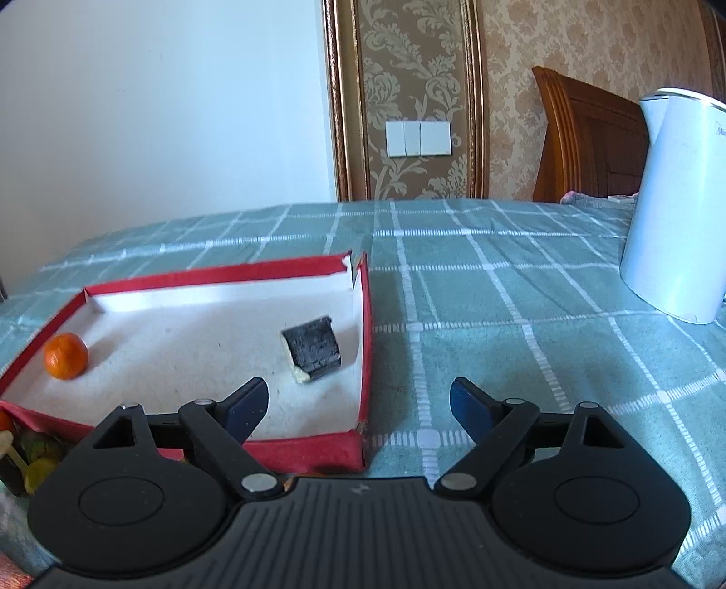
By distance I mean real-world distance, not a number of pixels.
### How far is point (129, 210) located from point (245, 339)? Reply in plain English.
About 79.1 centimetres.

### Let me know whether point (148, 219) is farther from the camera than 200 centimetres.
No

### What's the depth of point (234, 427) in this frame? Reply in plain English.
Point (234, 427) sits about 9.4 centimetres away.

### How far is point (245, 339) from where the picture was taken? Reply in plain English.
I'd say 25.7 centimetres.

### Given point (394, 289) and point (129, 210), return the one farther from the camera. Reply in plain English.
Point (129, 210) is the farther one.

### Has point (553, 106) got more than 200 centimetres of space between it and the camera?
No

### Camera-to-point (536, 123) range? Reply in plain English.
Roughly 86.1 centimetres.

